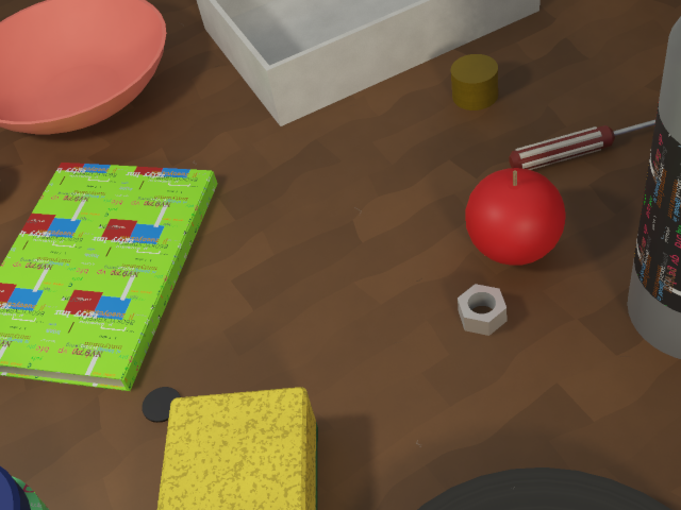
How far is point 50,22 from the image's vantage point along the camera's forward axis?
774 mm

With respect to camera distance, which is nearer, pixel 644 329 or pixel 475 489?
pixel 475 489

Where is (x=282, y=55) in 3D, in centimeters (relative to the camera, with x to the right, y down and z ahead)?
(-4.7, -16.2, 73.8)

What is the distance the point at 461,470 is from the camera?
0.481m

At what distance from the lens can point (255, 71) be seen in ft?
2.224

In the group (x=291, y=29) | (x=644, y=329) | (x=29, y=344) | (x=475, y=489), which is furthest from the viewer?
(x=291, y=29)

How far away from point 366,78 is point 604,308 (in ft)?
0.878

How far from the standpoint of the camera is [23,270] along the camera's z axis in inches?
23.83

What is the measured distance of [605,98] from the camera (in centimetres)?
65.5

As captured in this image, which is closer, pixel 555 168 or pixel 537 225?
pixel 537 225

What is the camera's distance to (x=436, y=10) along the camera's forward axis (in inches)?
26.89

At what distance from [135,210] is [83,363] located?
0.127m

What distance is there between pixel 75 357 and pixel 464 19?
38.6 cm

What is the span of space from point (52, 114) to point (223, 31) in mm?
153

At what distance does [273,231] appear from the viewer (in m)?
0.615

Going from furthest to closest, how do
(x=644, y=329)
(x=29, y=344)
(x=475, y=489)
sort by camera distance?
(x=29, y=344)
(x=644, y=329)
(x=475, y=489)

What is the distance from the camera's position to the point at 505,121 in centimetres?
65.3

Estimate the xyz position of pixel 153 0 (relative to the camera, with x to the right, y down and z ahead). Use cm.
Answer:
(-17.0, -23.2, 82.6)

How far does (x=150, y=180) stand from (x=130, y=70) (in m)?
0.150

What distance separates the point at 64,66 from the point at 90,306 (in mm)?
283

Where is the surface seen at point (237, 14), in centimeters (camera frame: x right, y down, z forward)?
(-8.9, -20.8, 78.5)

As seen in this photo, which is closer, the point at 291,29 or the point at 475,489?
the point at 475,489

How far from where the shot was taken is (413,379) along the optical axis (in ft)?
1.712
